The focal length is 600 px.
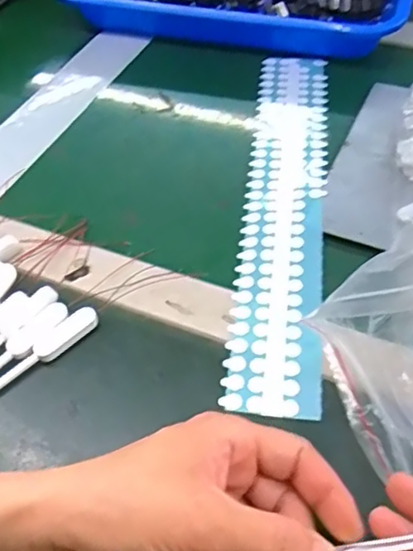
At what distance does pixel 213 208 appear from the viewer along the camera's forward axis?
466 millimetres

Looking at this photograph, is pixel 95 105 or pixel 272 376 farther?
pixel 95 105

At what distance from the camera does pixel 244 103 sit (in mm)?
547

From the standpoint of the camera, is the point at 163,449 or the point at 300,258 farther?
the point at 300,258

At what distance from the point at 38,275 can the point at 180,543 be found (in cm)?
23.7

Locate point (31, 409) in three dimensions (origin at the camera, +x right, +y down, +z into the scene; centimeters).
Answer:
(-10.7, 8.2, 36.4)

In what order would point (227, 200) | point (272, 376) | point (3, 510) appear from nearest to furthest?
point (3, 510), point (272, 376), point (227, 200)

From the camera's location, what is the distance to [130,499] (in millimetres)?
245

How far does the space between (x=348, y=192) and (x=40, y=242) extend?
0.778ft

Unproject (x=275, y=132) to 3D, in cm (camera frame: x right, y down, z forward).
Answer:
(6.0, -12.5, 52.2)

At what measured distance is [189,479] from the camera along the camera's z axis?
0.847 ft

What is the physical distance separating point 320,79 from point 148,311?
307mm

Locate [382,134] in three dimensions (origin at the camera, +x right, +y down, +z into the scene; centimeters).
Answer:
(14.6, -11.7, 50.0)

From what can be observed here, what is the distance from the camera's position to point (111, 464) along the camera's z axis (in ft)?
0.85

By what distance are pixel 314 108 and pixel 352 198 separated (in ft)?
0.41

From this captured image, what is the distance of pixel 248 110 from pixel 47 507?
39.9 centimetres

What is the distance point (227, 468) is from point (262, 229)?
0.22 meters

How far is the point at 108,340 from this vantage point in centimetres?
38.9

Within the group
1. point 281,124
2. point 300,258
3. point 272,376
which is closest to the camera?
point 272,376

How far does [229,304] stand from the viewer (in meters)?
0.41

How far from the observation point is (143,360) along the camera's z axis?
0.38 m

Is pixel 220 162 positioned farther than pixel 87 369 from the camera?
Yes

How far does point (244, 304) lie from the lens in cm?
40.3
